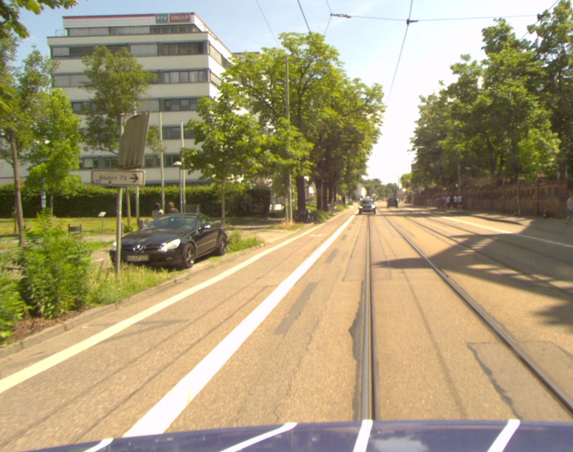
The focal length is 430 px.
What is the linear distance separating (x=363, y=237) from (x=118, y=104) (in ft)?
43.1

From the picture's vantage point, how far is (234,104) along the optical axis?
15520 millimetres

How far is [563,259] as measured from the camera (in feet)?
33.3

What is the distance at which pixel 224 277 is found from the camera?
10697mm

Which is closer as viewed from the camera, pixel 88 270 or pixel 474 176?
pixel 88 270

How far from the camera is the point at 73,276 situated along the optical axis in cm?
732

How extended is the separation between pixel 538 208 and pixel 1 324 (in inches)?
1089

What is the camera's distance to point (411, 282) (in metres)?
8.41

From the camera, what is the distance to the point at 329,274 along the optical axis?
990cm

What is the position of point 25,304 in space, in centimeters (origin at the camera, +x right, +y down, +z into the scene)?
(-331, 101, 656)

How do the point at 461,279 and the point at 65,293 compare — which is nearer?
the point at 65,293

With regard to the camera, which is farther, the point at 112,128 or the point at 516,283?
the point at 112,128

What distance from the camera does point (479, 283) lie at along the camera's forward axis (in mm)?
7820

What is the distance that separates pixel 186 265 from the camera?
10839 millimetres

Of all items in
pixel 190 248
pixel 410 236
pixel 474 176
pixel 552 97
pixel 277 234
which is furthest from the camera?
pixel 474 176

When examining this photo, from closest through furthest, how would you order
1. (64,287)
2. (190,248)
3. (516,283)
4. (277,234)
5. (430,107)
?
(64,287) → (516,283) → (190,248) → (277,234) → (430,107)

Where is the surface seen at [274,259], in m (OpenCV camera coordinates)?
(-0.18, 0.98, 13.15)

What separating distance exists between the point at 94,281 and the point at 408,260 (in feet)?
24.4

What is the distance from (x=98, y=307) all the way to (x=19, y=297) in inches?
41.0

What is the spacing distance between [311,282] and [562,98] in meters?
40.8

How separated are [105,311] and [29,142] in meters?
21.6

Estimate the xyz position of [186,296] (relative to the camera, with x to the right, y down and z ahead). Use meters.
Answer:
(-1.77, 1.33, 8.87)

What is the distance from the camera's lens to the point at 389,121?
1315 inches
